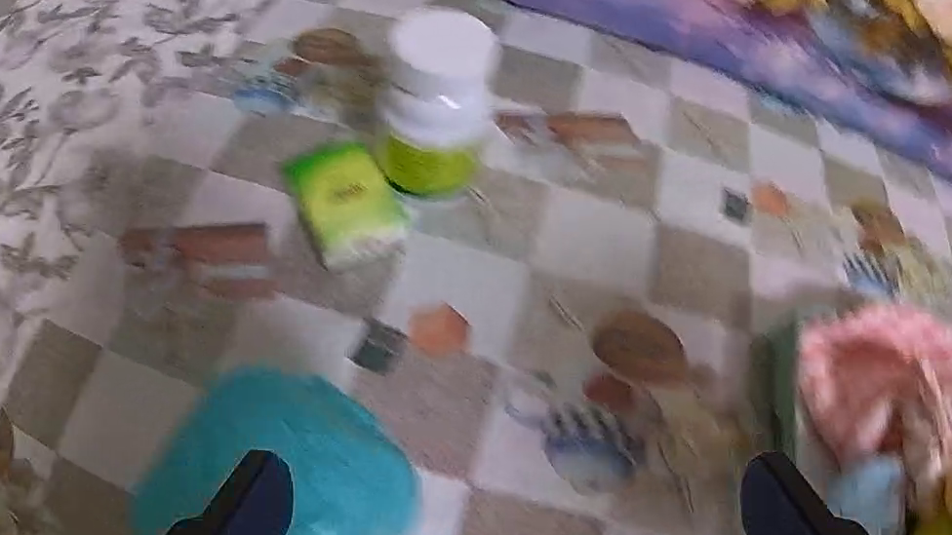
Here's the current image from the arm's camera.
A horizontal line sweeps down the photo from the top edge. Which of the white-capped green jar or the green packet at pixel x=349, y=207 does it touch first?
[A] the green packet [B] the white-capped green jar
[B]
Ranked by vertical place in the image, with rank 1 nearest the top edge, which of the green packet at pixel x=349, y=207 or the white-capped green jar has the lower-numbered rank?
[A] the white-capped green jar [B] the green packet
[A]
